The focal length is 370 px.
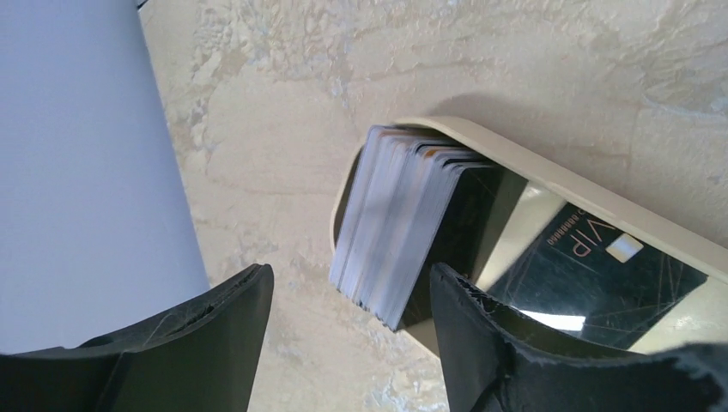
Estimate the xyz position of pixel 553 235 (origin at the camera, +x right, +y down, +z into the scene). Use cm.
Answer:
(8.5, 1.2, 17.0)

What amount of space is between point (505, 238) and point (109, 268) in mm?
360

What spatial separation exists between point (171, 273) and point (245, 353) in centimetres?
33.0

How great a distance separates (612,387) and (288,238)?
262 millimetres

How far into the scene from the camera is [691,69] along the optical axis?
133mm

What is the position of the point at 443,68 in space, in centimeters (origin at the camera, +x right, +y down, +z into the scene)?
(3.7, -7.1, 18.6)

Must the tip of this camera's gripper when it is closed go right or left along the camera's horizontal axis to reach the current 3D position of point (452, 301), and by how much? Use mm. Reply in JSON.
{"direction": "right", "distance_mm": 33}

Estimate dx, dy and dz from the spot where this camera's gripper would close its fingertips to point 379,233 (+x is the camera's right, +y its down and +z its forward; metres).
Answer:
(0.012, -0.014, 0.014)

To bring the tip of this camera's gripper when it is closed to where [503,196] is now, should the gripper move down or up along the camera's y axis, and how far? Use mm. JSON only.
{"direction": "up", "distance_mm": 31}

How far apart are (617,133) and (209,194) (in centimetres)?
31.4

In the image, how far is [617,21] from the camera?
141 millimetres

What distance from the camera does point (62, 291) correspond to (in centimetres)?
32.2

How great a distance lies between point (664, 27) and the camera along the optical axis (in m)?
0.134

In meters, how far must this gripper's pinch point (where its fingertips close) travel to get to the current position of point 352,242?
0.026

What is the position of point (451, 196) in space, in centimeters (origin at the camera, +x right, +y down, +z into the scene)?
(3.1, -0.5, 13.8)

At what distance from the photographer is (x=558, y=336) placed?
0.077 meters

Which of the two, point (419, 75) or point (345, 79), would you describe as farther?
point (345, 79)

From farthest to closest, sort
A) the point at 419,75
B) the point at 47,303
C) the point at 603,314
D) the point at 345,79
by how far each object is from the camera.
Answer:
1. the point at 47,303
2. the point at 345,79
3. the point at 419,75
4. the point at 603,314

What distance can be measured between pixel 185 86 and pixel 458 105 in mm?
252

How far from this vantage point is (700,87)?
133 millimetres

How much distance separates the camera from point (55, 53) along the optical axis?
0.325 meters

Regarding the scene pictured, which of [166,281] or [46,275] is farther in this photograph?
[166,281]

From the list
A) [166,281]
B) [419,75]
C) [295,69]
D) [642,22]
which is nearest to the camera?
[642,22]

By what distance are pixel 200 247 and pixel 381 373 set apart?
22.5 centimetres

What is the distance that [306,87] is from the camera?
0.789ft

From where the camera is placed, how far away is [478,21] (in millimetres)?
171

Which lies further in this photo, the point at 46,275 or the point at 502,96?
the point at 46,275
